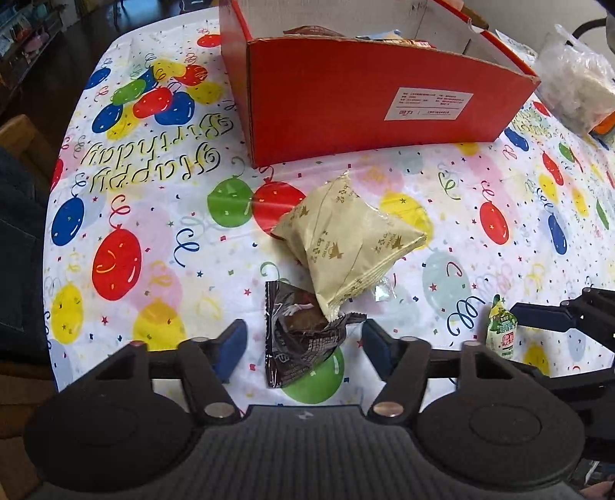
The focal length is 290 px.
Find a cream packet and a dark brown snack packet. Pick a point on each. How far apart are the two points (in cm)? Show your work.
Cream packet: pixel (346, 244), depth ≈ 14.3 cm
Dark brown snack packet: pixel (300, 339), depth ≈ 13.9 cm
Offset in the image plane ≈ 5.3 cm
Depth offset = 14.3 − 13.9 = 0.4 cm
Distance = √(offset in the image plane² + depth offset²) = √(5.3² + 0.4²) = 5.3 cm
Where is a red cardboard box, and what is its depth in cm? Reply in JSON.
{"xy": [308, 94], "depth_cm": 15.6}
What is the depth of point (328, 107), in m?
0.170
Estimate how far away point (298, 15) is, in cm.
25.6
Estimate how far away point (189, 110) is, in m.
0.231
